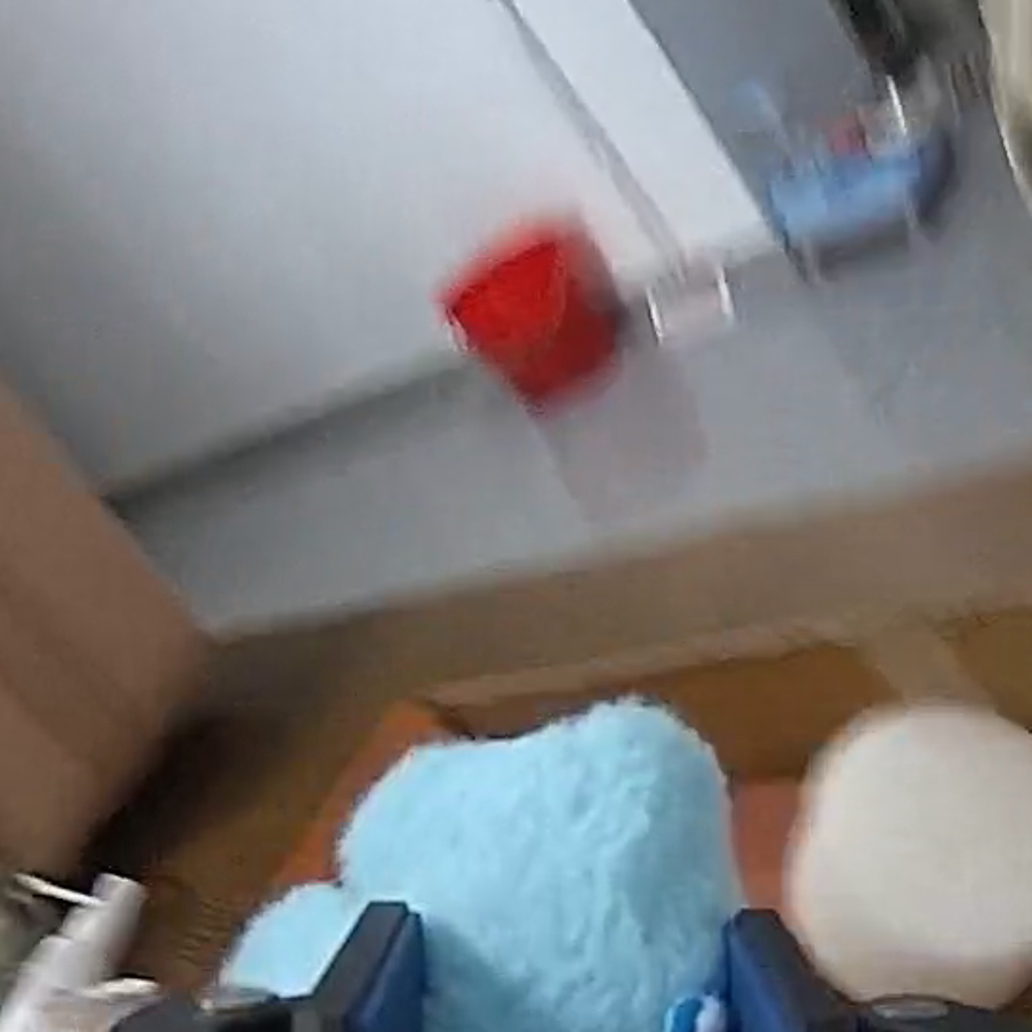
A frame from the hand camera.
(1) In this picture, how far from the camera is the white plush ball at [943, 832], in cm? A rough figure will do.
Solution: 27 centimetres.
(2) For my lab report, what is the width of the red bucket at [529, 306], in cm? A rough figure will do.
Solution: 33 centimetres.
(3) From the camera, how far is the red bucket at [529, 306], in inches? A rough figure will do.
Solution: 113 inches.
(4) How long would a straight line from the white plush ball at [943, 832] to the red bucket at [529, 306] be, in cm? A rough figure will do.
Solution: 270 centimetres.
